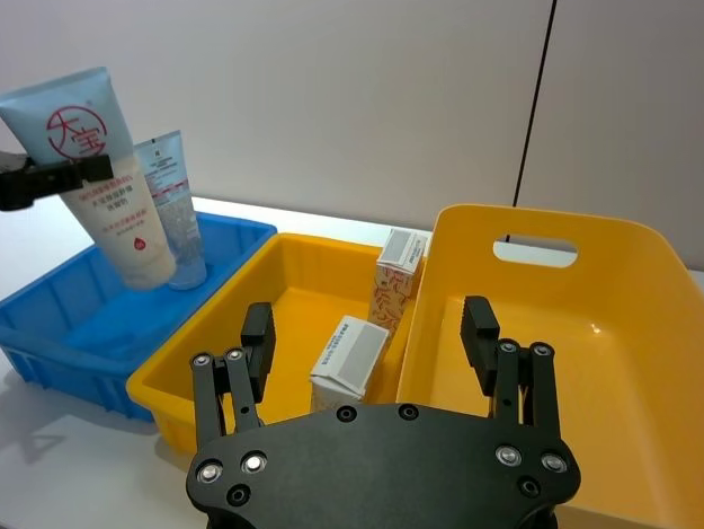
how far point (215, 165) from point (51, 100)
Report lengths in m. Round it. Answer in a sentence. The straight-line distance between point (215, 165) and point (51, 100) is 0.40m.
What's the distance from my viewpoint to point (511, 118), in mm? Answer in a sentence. Measured from the camera, point (511, 118) is 504mm away.
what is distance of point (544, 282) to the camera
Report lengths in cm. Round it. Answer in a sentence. From the lens, point (544, 282) is about 45cm away.
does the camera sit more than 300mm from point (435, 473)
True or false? false
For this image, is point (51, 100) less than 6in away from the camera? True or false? false
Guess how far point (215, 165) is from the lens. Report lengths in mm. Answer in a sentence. The depth of point (215, 165) is 681mm.
